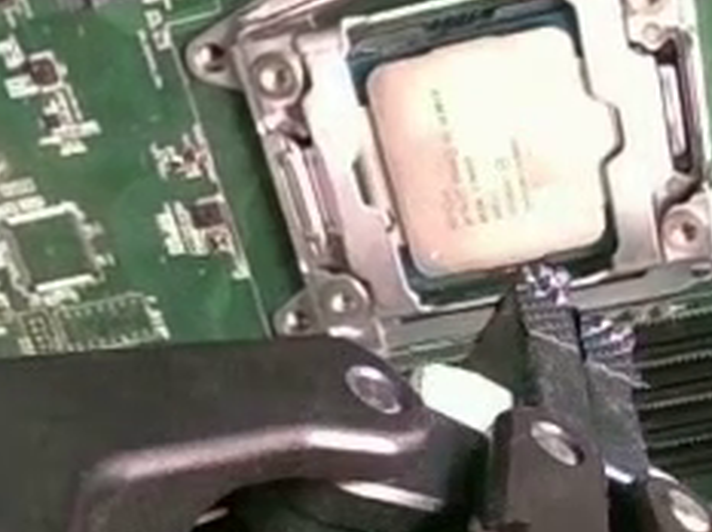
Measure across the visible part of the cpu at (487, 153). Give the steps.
True size ≈ 4.5 cm
Endpoints: (385, 172), (619, 129)
Size in the image = sqrt((619 - 385)^2 + (172 - 129)^2) = 238 px
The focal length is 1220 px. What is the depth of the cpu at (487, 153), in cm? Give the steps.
Distance from the camera = focal length * true size / size in the image = 1220 * 4.5 / 238 = 23.1 cm
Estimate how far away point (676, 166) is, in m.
0.234
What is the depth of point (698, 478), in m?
0.271
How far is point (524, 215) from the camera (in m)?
0.234
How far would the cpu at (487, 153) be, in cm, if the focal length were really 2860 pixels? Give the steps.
Distance from the camera = focal length * true size / size in the image = 2860 * 4.5 / 238 = 54.1 cm
